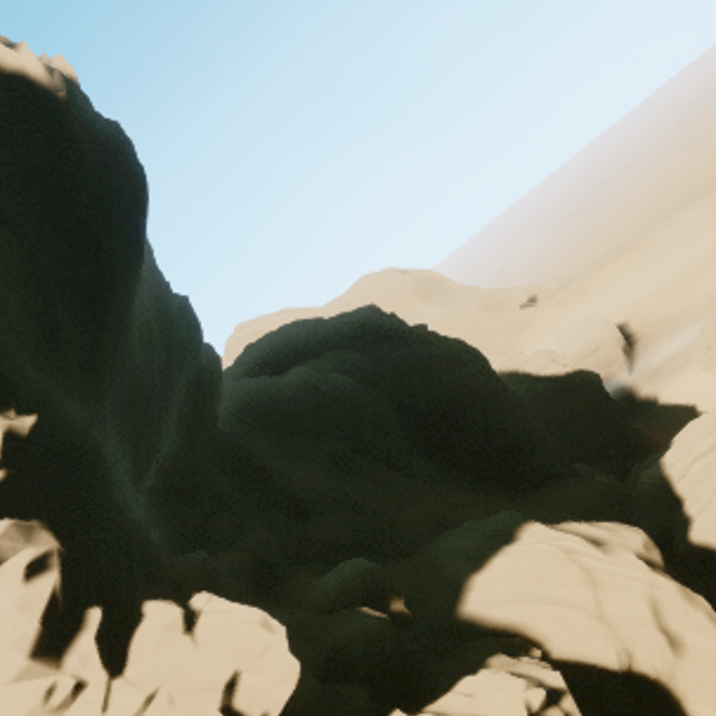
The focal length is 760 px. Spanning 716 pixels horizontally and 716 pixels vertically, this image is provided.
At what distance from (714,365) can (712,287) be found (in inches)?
765

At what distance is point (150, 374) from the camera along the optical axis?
2590 cm

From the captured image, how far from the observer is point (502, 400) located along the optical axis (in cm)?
4513

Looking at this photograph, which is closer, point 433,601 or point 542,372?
point 433,601

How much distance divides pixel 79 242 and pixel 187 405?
11.4 meters

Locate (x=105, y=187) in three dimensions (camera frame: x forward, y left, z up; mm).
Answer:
(22093, 7223, 4871)

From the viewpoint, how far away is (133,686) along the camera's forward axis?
1505cm

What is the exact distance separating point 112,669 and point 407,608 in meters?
10.2

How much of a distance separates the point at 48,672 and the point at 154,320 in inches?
579

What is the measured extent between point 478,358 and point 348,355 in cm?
999

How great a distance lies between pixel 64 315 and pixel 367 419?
21119 millimetres

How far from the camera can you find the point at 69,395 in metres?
18.7

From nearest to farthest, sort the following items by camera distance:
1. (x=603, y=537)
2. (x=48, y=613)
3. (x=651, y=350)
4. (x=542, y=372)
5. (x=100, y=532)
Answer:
(x=48, y=613) < (x=100, y=532) < (x=603, y=537) < (x=542, y=372) < (x=651, y=350)

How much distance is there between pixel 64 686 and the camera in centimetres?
1490

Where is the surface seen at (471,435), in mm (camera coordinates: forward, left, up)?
(42526, -6495, -4454)

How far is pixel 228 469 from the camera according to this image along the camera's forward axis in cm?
3082

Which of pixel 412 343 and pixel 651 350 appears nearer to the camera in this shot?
pixel 412 343

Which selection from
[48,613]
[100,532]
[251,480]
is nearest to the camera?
[48,613]

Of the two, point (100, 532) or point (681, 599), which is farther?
point (681, 599)

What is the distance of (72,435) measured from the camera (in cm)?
1685

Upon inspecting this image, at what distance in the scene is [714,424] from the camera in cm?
3541

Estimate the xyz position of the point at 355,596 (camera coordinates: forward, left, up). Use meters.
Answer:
(20.81, 0.03, -6.59)

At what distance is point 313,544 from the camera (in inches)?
1084
